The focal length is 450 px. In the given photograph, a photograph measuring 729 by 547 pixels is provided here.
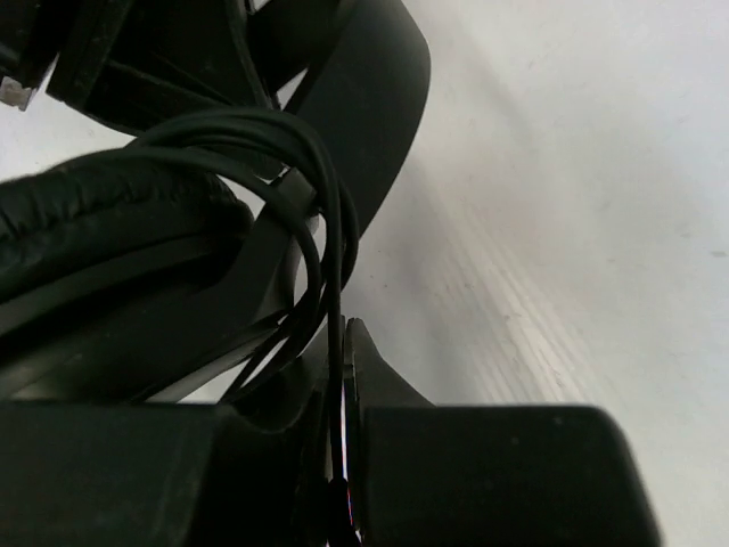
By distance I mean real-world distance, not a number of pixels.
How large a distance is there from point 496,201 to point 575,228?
0.126 ft

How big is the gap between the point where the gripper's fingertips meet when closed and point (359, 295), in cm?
7.8

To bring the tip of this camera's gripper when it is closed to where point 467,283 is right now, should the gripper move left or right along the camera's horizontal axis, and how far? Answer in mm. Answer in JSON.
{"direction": "right", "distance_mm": 56}

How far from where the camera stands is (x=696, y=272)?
19.2 cm

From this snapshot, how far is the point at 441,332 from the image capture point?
0.22 meters

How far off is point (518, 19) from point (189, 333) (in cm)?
22.2

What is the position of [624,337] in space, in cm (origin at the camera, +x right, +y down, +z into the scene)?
(11.6, 2.6, 19.7)

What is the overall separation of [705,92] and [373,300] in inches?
6.99

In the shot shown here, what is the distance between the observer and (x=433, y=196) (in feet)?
0.73

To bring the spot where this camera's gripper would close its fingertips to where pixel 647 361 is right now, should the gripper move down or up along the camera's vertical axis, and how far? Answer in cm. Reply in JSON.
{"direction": "down", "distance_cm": 1.9}

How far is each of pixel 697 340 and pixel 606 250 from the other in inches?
2.09

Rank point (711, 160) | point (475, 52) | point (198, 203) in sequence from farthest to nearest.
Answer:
point (475, 52) → point (711, 160) → point (198, 203)

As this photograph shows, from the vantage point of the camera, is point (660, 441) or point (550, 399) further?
point (550, 399)

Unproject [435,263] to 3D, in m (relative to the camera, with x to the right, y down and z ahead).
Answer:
(0.035, -0.008, 0.219)

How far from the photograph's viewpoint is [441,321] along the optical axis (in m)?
0.22

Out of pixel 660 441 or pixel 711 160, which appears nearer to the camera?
pixel 660 441

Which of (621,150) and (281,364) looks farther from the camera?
(621,150)

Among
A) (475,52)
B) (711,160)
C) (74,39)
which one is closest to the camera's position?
(74,39)

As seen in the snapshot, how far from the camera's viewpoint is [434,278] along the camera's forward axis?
219 millimetres

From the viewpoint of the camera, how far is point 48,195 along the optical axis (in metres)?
0.07

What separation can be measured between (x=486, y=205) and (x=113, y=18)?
16.3 cm

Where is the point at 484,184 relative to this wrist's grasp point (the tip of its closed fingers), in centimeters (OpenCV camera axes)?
(6.5, -6.3, 6.7)

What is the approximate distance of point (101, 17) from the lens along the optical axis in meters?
0.11

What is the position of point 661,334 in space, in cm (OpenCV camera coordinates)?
(13.0, 2.4, 19.4)

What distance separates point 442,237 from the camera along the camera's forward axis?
0.22 meters

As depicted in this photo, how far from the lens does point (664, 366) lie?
0.631 ft

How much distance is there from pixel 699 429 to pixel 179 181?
22.1cm
